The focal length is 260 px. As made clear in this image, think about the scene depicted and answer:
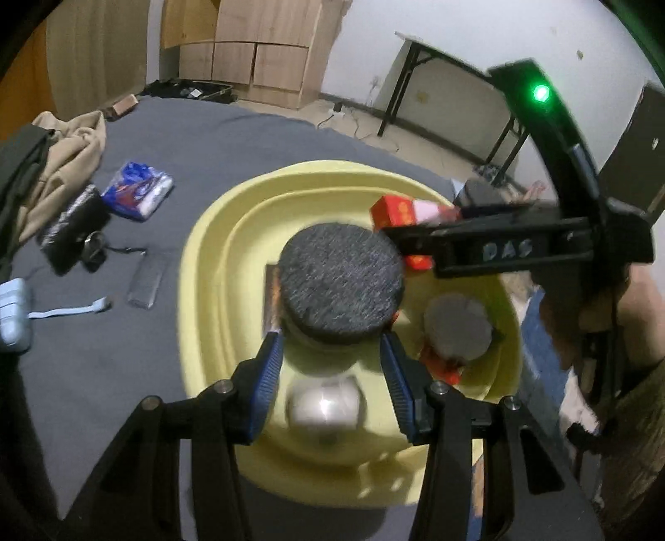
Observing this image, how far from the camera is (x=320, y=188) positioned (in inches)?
8.27

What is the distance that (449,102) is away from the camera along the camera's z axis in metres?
1.432

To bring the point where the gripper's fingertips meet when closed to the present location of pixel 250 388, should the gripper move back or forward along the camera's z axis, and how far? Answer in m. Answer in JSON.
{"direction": "back", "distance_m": 0.053}

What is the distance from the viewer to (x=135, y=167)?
18.1cm

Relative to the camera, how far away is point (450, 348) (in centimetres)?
15.8

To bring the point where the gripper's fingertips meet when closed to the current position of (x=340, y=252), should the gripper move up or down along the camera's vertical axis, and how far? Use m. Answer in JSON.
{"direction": "up", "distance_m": 0.044}

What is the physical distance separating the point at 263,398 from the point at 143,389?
0.111 m

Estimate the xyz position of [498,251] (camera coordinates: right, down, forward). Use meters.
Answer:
(0.073, -0.009, 0.092)

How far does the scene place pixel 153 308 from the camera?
148 mm

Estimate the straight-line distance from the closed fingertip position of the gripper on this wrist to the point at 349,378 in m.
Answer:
0.045

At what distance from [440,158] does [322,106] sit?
0.924m

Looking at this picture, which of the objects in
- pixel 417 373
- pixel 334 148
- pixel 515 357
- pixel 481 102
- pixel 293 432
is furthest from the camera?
pixel 481 102

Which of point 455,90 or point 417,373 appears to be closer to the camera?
point 417,373

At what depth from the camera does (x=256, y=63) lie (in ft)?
3.666

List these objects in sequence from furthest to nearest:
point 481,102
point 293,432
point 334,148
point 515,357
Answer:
point 481,102, point 334,148, point 515,357, point 293,432

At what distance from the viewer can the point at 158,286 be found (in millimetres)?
157

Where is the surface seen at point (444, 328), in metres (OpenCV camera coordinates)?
(0.082, 0.040, 0.166)

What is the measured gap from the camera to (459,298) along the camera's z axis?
18.1 centimetres

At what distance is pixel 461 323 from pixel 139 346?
0.762 ft

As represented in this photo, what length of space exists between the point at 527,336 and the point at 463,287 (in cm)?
10.3

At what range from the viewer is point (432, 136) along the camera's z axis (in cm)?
168.4

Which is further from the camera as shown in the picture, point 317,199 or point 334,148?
point 334,148

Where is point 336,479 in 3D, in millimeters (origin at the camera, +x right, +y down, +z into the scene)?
(4, 115, 106)

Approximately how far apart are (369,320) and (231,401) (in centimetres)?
6.5

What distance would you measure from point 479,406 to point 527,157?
7.803 feet

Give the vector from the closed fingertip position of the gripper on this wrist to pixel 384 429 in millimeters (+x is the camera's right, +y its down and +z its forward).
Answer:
(36, 68, 11)

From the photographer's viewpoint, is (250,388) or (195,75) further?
(195,75)
